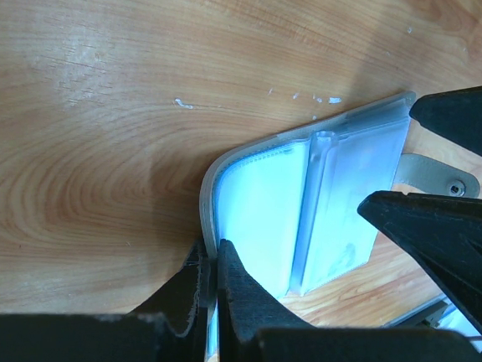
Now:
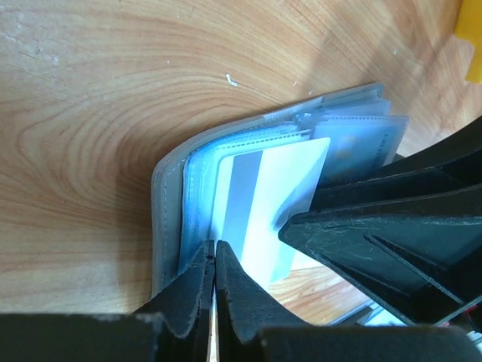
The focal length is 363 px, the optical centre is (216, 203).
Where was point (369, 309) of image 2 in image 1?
[442, 305]
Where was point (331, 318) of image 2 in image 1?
[391, 317]
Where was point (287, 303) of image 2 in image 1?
[323, 308]
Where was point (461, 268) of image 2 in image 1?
moved
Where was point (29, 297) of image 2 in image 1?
hidden
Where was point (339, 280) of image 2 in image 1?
[390, 277]
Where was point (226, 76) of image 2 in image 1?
[175, 102]
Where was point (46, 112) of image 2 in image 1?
out of view
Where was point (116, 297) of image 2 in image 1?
hidden
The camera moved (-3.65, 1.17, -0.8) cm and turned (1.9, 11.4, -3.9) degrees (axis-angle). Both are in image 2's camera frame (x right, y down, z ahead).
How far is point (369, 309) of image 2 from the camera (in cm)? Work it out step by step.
Match in image 1: (442, 305)
Lens distortion: small
Without the rotation = (442, 305) rotated by (-1.9, -11.4, 3.9) degrees = (347, 320)
Disparity in x = 347 − 369 = -22 px
Pixels from centre = 347 − 216 = 131 px
Depth = (focal length × move right − pixels from centre × move ahead) ÷ disparity = (363 × (-3.65) − 131 × (-0.8)) ÷ (-22) = (-1324.95 − (-104.8)) ÷ (-22) = -1220.15 ÷ (-22) = 55.5 cm
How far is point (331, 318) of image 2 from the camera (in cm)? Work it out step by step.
Match in image 1: (391, 317)
Lens distortion: small
Without the rotation = (391, 317) rotated by (-1.9, -11.4, 3.9) degrees = (302, 331)
Disparity in x = 302 − 331 = -29 px
Pixels from centre = 302 − 216 = 86 px
Depth = (focal length × move right − pixels from centre × move ahead) ÷ disparity = (363 × (-3.65) − 86 × (-0.8)) ÷ (-29) = (-1324.95 − (-68.8)) ÷ (-29) = -1256.15 ÷ (-29) = 43.3 cm
